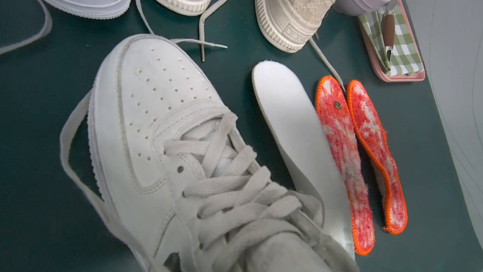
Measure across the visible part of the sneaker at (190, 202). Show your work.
True size ≈ 8.3 cm
Endpoints: (129, 248), (255, 154)
Apparent size = √((255 − 129)² + (248 − 154)²) = 157 px
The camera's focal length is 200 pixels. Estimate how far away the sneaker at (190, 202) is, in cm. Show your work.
Distance from the camera = focal length × true size ÷ apparent size = 200 × 8.3 ÷ 157 = 10.6 cm
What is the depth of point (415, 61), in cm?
44.4
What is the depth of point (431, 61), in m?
0.55
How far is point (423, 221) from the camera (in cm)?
35.3
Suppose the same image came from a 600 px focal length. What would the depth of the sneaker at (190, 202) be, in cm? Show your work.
Distance from the camera = focal length × true size ÷ apparent size = 600 × 8.3 ÷ 157 = 31.7 cm
